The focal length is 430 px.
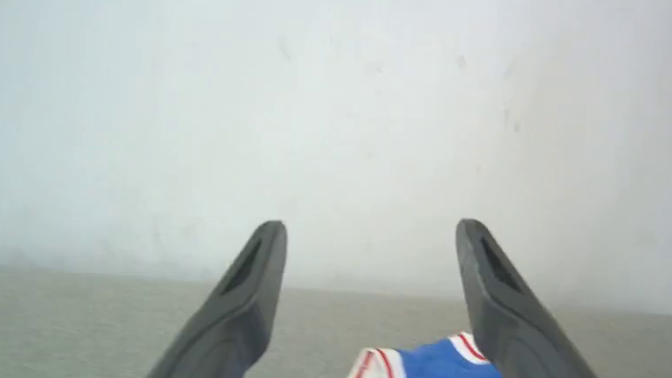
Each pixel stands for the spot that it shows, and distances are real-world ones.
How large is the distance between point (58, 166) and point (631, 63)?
676 millimetres

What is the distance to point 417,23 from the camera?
46.0cm

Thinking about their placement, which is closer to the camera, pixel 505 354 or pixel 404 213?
pixel 505 354

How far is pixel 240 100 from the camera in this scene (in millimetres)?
488

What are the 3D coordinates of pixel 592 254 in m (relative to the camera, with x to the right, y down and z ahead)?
(0.371, 0.096, 0.600)

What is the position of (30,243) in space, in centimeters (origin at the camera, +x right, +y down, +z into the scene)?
(-35.7, 6.3, 54.7)

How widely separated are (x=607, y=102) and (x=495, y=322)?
0.54 metres

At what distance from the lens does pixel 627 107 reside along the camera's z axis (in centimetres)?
50.9

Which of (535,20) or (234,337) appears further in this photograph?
(535,20)

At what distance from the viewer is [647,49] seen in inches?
18.98

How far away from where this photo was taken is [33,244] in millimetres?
547

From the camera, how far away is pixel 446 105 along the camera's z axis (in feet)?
1.64

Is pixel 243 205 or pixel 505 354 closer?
pixel 505 354

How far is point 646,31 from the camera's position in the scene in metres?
0.47

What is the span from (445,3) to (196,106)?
29.1cm

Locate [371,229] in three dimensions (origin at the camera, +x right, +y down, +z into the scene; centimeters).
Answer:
(4.5, 5.2, 56.4)

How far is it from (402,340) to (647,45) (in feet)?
1.48

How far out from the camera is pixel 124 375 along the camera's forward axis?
0.32 m

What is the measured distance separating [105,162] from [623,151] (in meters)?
0.63

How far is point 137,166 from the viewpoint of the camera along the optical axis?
1.687 ft

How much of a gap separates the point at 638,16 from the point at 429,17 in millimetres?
256
